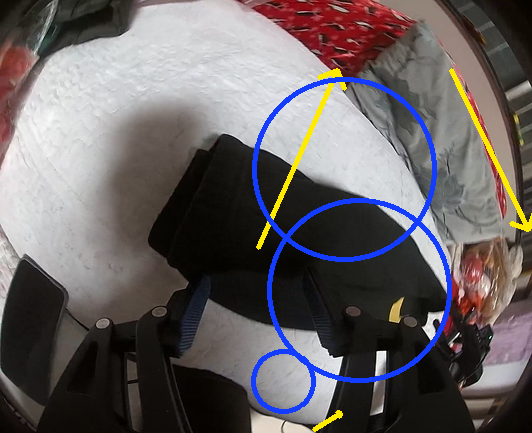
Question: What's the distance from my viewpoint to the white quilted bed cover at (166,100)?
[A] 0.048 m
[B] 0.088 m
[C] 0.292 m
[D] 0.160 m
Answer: D

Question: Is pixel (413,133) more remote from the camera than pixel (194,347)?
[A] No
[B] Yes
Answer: B

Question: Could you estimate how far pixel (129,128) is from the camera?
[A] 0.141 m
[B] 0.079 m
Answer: A

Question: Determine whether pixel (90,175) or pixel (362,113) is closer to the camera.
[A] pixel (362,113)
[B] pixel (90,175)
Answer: B

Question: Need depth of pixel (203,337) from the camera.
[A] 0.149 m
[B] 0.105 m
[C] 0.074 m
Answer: A

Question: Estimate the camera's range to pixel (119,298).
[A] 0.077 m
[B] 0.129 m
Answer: B

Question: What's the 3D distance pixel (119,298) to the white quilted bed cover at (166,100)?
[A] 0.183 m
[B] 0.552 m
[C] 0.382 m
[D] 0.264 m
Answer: A

